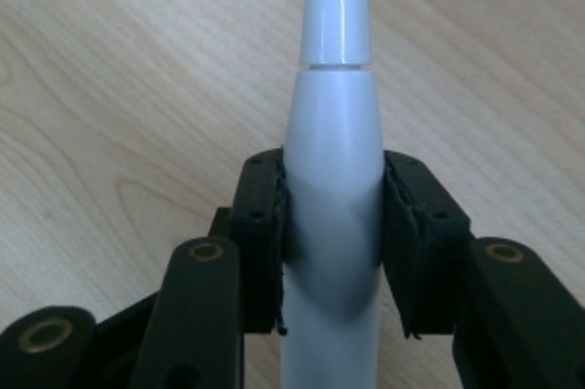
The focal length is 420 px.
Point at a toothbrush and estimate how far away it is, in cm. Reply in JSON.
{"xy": [333, 149], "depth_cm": 8.5}
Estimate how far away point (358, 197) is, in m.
0.087
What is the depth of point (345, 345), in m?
0.093
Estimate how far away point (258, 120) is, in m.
0.146
